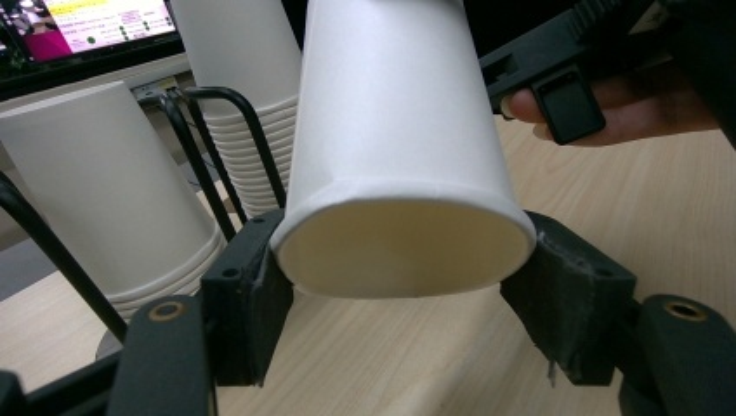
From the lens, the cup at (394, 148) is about 6.3 cm away.
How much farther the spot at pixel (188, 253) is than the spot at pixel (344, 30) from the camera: 11.6 cm.
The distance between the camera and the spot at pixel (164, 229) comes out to 18.3 cm.
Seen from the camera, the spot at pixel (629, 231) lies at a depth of 22.7 cm.
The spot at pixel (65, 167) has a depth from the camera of 15.7 cm.
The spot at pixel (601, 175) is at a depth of 28.5 cm.
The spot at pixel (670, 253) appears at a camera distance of 20.6 cm.
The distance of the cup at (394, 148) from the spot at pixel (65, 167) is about 16.2 cm.
